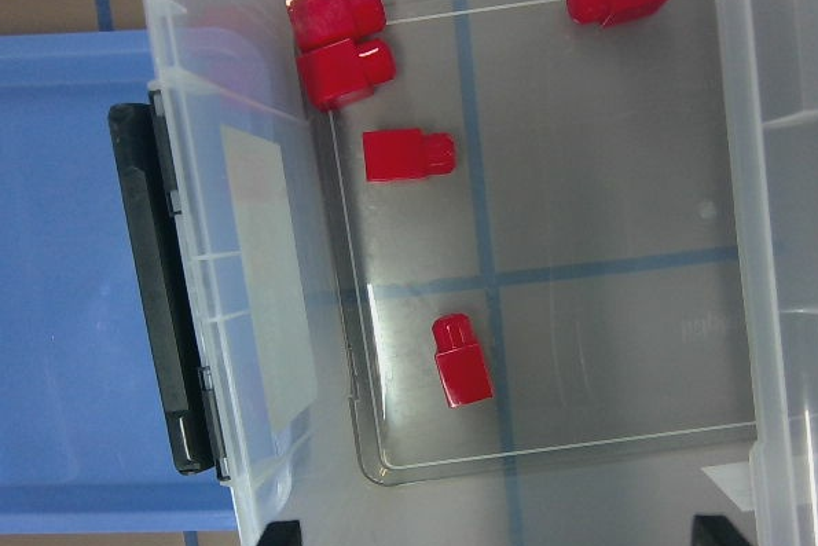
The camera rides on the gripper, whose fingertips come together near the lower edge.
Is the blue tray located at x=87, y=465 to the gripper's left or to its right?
Going by the photo, left.
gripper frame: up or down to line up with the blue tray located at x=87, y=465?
You'd move down.
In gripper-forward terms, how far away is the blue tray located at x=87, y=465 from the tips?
0.291 metres in the pointing direction.
